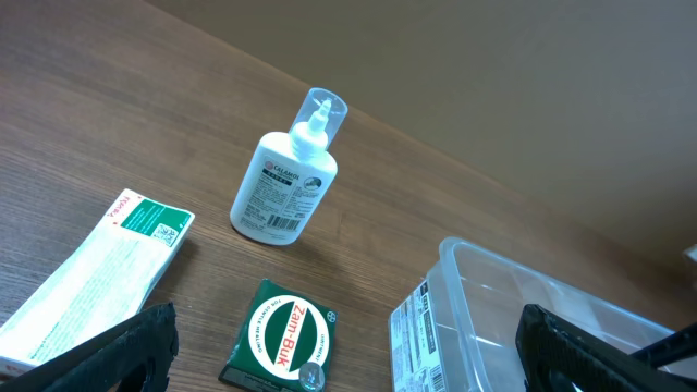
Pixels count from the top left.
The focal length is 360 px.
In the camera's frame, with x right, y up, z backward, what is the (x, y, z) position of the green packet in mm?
(-42, -88, -232)

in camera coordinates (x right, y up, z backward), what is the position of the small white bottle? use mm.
(-43, 18, -259)

